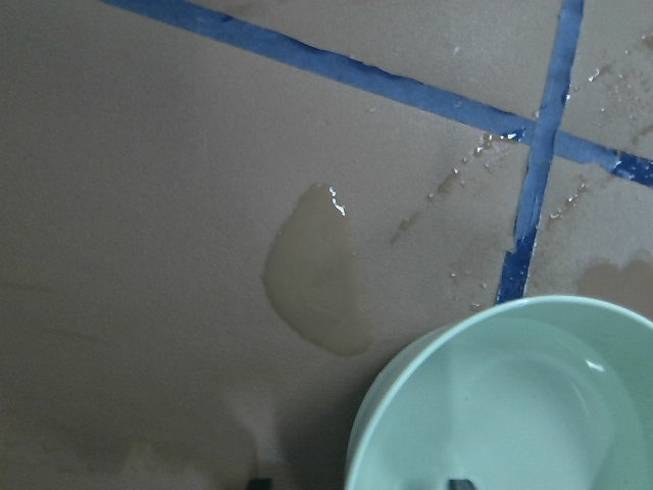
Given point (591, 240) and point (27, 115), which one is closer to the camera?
point (27, 115)

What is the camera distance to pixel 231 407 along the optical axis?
15.6 centimetres

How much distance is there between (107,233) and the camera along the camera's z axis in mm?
153

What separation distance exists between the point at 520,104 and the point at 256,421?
0.150 metres

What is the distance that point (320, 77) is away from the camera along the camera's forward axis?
168 mm

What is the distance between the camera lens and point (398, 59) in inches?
6.81

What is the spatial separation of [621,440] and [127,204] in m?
0.186

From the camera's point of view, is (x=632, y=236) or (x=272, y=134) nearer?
(x=272, y=134)

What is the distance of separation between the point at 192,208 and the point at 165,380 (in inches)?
2.23

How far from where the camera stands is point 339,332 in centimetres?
16.4

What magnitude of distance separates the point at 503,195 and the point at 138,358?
0.459 ft

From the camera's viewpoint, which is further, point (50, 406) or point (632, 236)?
point (632, 236)

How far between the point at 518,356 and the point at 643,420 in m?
0.044

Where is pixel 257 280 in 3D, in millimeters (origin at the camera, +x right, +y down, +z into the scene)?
(-23, 11, 160)

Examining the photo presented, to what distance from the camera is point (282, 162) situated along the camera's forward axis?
0.538ft

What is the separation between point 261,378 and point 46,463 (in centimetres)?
7.0

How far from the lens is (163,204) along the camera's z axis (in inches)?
6.17

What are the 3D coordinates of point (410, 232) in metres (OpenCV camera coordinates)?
(0.030, -0.006, 0.170)

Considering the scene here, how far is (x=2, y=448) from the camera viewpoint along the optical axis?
145mm

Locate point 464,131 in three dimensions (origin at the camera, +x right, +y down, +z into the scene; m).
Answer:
(0.051, -0.043, 0.176)

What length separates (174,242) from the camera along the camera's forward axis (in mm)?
157
